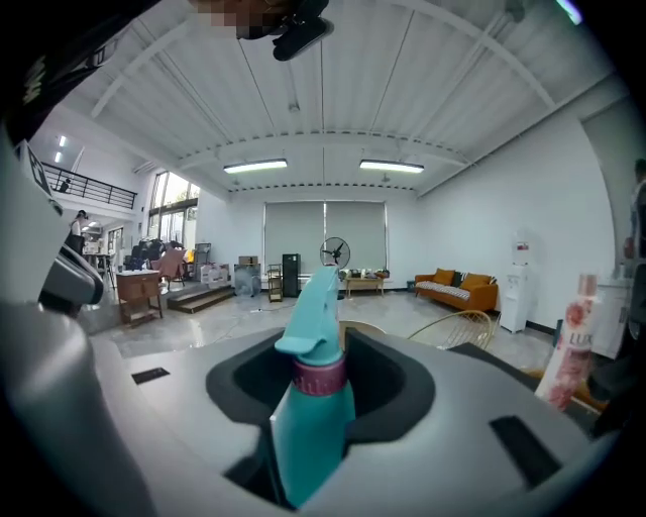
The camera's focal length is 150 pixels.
the spot at pixel <428, 167>-the spot at pixel <216, 259> closer to camera ... the spot at pixel <428, 167>
the spot at pixel <266, 190>-the spot at pixel <315, 166> closer to camera ... the spot at pixel <315, 166>
distance from camera to the spot at pixel <367, 259> ... 4.0 m
Euclidean the spot at pixel <215, 212>–the spot at pixel <428, 167> ... 5.6 m
distance between the spot at pixel <315, 166> and the spot at pixel <266, 190> ... 1.8 m
Distance (the spot at pixel <367, 259>, the spot at pixel <216, 259>) ... 4.3 m
